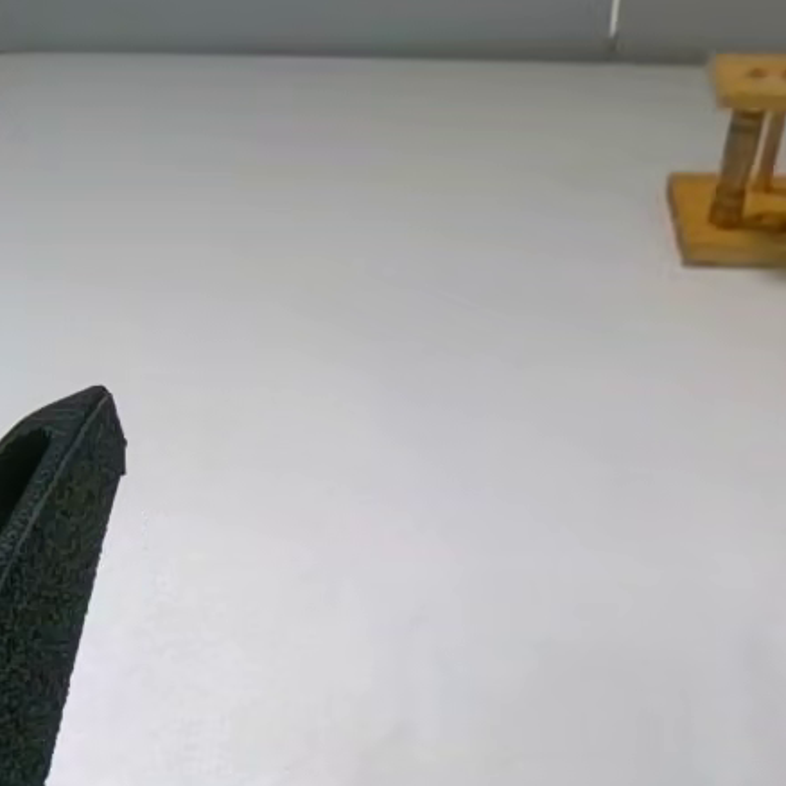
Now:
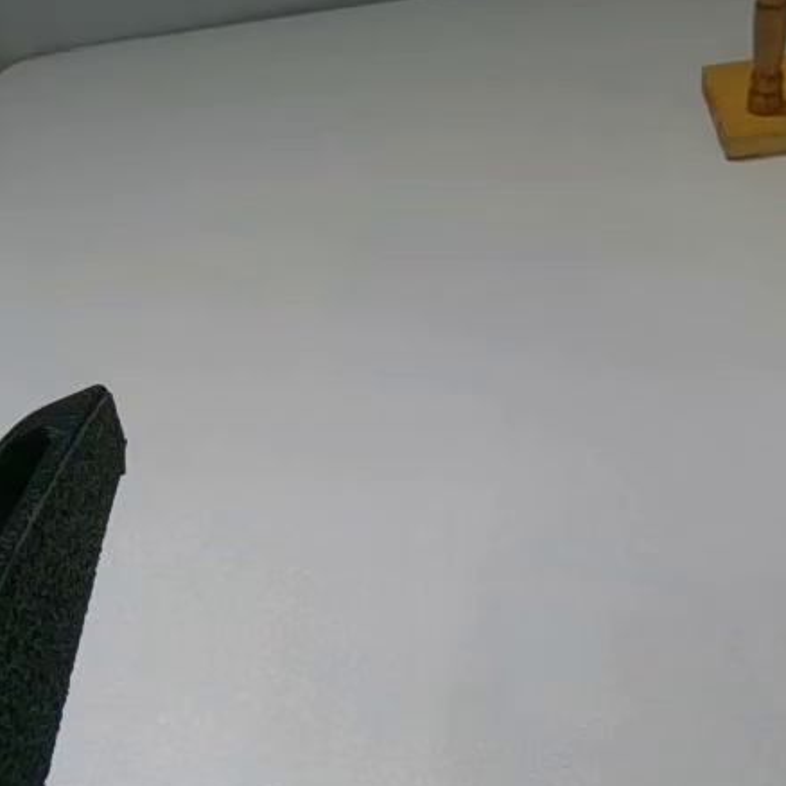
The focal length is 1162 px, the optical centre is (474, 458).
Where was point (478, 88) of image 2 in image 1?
[453, 157]
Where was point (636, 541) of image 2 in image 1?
[557, 618]
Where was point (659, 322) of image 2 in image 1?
[602, 410]
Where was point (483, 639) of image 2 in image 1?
[399, 696]
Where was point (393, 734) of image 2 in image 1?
[299, 779]
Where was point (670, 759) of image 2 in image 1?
out of view
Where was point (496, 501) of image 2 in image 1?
[426, 562]
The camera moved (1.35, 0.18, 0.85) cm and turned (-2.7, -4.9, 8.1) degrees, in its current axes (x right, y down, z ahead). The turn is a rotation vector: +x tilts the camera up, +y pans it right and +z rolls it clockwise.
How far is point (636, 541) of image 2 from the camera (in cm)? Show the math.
Same point in image 1: (557, 618)
Lens distortion: small
Without the rotation = (557, 618) rotated by (2.7, 4.9, -8.1) degrees = (675, 544)
Parallax in x = 675 - 636 = 39 px
Pixels from centre = 675 - 474 = 201 px
Depth = (focal length · move right - pixels from centre · move ahead) / parallax = (1162 · 1.35 - 201 · 0.85) / 39 = (1568.7 - 170.85) / 39 = 1397.85 / 39 = 35.8 cm
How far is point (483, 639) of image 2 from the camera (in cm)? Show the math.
Same point in image 1: (399, 696)
Lens distortion: small
Without the rotation = (399, 696) rotated by (2.7, 4.9, -8.1) degrees = (528, 641)
Parallax in x = 528 - 483 = 45 px
Pixels from centre = 528 - 474 = 54 px
Depth = (focal length · move right - pixels from centre · move ahead) / parallax = (1162 · 1.35 - 54 · 0.85) / 45 = (1568.7 - 45.9) / 45 = 1522.8 / 45 = 33.8 cm
